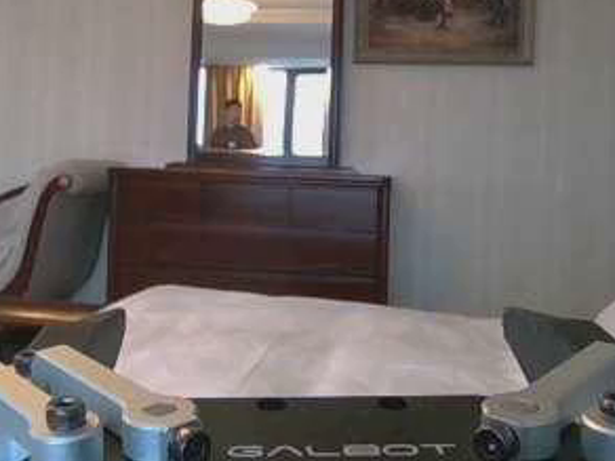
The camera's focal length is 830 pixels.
The spot at x=394, y=297 sits 3.67 metres from the camera.
The Euclidean distance from the spot at x=445, y=190 to the spot at x=17, y=118 measures 1.95 metres.
Of the spot at x=380, y=335 and the spot at x=445, y=190, the camera is farther from the spot at x=445, y=190.
From the viewpoint of this photo, the spot at x=601, y=11 is 3.50 metres away.
